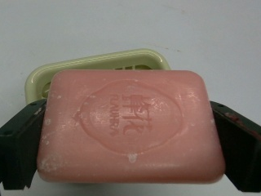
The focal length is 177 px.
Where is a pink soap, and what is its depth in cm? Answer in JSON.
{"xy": [131, 126], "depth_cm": 6.4}
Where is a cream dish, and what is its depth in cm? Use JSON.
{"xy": [96, 64], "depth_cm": 15.3}
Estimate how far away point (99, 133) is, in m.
0.063
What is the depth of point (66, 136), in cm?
6.4
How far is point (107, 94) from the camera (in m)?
0.070
